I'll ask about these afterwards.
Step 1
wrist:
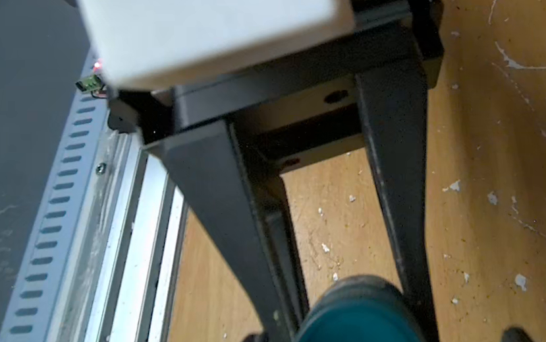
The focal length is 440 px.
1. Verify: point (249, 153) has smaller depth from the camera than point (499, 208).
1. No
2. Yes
2.
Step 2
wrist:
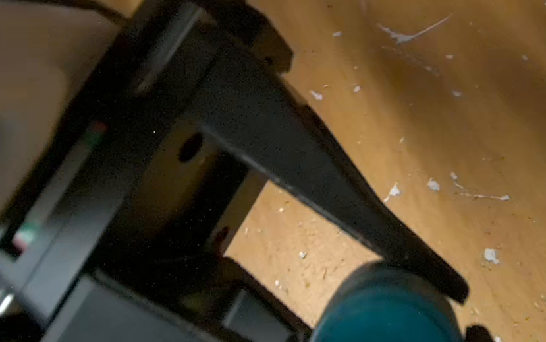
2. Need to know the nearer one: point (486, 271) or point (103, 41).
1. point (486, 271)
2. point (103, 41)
2.
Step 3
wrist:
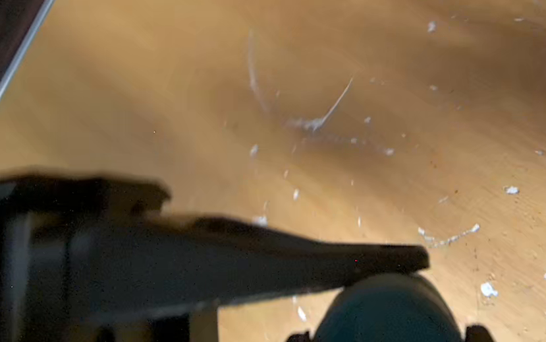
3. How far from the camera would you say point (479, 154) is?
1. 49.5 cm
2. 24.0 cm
2.
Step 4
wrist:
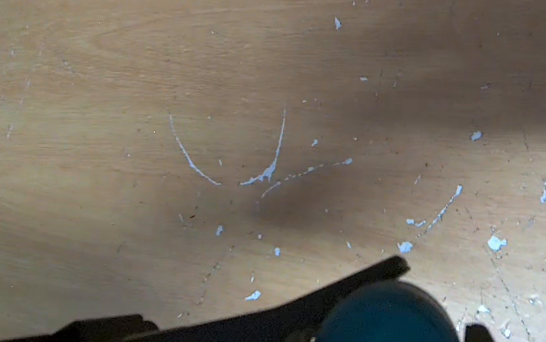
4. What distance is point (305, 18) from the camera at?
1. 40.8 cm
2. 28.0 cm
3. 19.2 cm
2.
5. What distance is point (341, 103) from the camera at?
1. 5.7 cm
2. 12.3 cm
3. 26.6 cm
3.
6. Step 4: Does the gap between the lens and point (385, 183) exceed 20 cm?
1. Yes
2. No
1.
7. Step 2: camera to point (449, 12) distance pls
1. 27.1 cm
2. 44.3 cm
1.
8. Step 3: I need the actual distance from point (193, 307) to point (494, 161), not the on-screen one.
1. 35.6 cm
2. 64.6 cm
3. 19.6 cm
3.
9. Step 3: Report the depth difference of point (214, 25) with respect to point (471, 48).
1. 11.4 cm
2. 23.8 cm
1.
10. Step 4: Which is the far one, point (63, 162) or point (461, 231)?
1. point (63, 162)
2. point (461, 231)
1.
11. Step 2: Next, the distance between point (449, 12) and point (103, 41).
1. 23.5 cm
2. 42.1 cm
1.
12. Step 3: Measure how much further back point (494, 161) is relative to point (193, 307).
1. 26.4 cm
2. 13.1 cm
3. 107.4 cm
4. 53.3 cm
2.
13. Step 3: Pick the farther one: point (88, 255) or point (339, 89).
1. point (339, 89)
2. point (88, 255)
1.
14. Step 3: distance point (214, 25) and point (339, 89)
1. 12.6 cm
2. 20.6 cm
1.
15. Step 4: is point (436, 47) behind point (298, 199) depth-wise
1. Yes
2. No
2.
